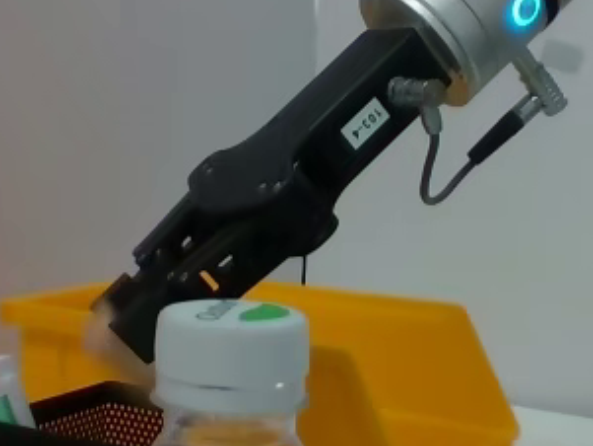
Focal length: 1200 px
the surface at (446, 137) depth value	900 mm
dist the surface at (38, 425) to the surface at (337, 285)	525 mm
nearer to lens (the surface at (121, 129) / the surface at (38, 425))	the surface at (38, 425)
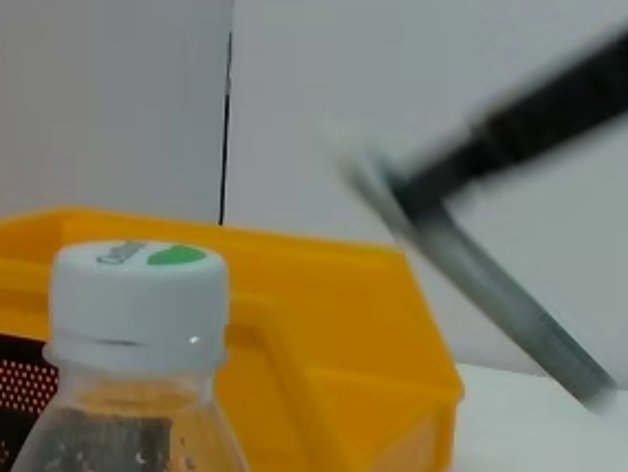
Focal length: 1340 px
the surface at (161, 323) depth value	226 mm
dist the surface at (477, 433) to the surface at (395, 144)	231 mm
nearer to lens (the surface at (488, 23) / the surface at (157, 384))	the surface at (157, 384)
